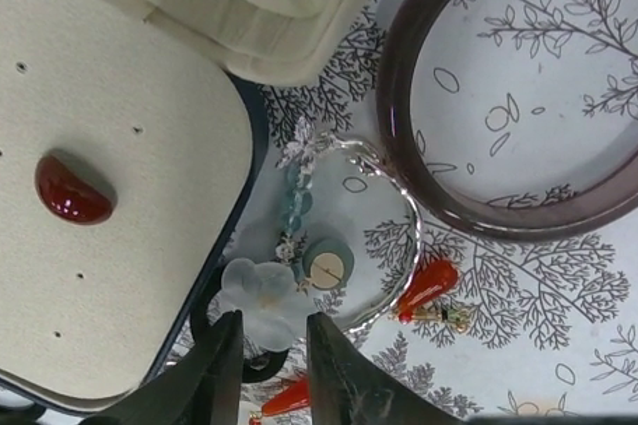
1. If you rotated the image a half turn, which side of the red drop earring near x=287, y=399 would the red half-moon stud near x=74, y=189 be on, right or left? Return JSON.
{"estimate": "right"}
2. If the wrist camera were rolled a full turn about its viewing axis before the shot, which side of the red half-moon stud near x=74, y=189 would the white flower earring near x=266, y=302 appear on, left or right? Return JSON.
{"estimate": "right"}
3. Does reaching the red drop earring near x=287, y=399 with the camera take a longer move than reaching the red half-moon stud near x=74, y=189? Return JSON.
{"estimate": "yes"}
